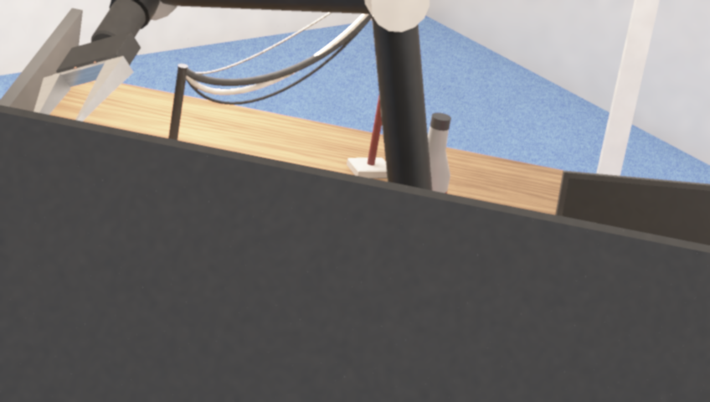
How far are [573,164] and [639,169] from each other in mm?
174

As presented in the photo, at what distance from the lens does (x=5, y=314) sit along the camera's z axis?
2658 mm

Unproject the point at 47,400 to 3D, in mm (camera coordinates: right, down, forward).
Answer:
(-366, 237, 2697)

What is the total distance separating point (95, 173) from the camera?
257.2 centimetres

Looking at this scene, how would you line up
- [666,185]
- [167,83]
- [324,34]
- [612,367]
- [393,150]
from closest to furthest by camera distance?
[612,367] < [393,150] < [666,185] < [167,83] < [324,34]

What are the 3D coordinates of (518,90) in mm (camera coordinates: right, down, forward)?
(436, -293, 6042)

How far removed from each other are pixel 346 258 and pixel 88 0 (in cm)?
320.7

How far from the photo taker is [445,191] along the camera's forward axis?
3.461 meters

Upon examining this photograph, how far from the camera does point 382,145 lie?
3.893m

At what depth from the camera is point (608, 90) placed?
19.663 ft

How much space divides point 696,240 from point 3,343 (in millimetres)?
1198

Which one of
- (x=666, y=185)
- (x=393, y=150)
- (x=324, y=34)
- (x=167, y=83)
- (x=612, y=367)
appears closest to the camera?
(x=612, y=367)

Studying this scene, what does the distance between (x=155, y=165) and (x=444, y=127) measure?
3.069 feet

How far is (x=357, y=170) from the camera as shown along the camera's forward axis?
147.35 inches

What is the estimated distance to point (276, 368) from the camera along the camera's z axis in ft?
8.660

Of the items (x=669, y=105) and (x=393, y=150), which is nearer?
(x=393, y=150)

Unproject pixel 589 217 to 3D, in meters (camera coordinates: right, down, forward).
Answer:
(0.349, 0.024, 3.385)

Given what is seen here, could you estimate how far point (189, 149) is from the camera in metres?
2.546

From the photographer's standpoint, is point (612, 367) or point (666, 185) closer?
point (612, 367)

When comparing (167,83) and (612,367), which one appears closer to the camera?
(612,367)

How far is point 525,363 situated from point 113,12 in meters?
0.834

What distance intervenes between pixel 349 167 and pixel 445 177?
14.19 inches

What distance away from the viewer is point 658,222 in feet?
11.170
